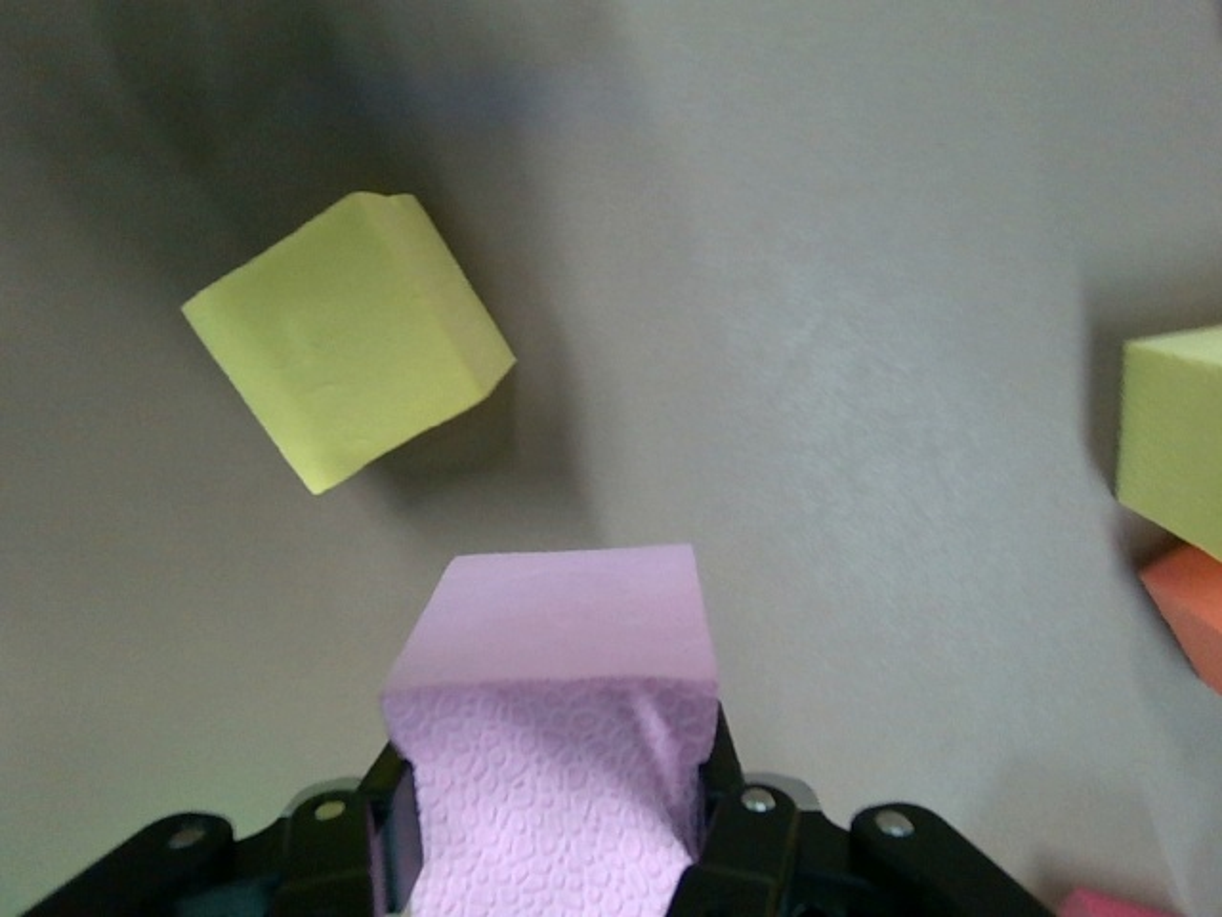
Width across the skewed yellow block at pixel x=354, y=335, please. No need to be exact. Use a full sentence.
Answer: The skewed yellow block at pixel x=354, y=335 is roughly 76 millimeters across.
